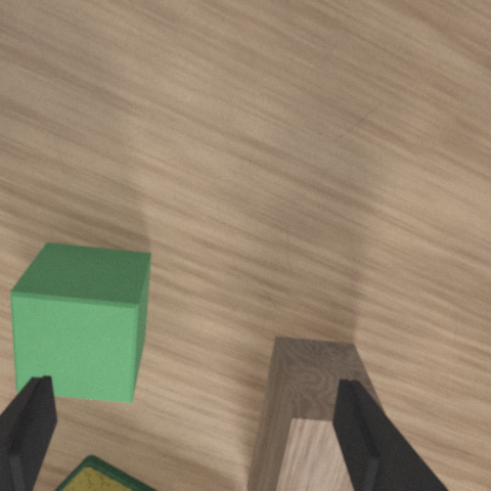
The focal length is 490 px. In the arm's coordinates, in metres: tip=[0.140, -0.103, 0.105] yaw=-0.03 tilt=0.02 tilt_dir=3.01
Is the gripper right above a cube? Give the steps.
Cube: pixel (82, 320)
Spot straight below the gripper: (200, 284)
Error right in the image ≈ -0.035 m
Error up in the image ≈ 0.008 m, after correcting for the viewing angle (in raw pixels, the point is below the landing spot)
Image right, in the arm's axes = (cos(yaw), sin(yaw)) = (cos(-0.03), sin(-0.03)) = (1.000, -0.030)
Image up, in the arm's axes = (-sin(yaw), cos(yaw)) = (0.030, 1.000)
Move = error right * image right + error up * image up = -0.035 * (1.000, -0.030) + 0.008 * (0.030, 1.000) = (-0.035, 0.009) m
Goal = tip + move = (0.140, -0.103) + (-0.035, 0.009) = (0.105, -0.094) m
Length of the move = sqrt((-0.035)^2 + 0.009^2) = 0.036 m
Lined up (within 0.02 m)? 0.036 >= 0.02, so no
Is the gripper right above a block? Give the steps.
Block: pixel (304, 416)
Spot straight below the gripper: (200, 284)
Error right in the image ≈ 0.035 m
Error up in the image ≈ -0.022 m
Image right, in the arm's axes = (cos(yaw), sin(yaw)) = (cos(-0.03), sin(-0.03)) = (1.000, -0.030)
Image up, in the arm's axes = (-sin(yaw), cos(yaw)) = (0.030, 1.000)
Move = error right * image right + error up * image up = 0.035 * (1.000, -0.030) + (-0.022) * (0.030, 1.000) = (0.034, -0.023) m
Goal = tip + move = (0.140, -0.103) + (0.034, -0.023) = (0.174, -0.126) m
Length of the move = sqrt(0.034^2 + (-0.023)^2) = 0.041 m
Lined up (within 0.02 m)? 0.041 >= 0.02, so no
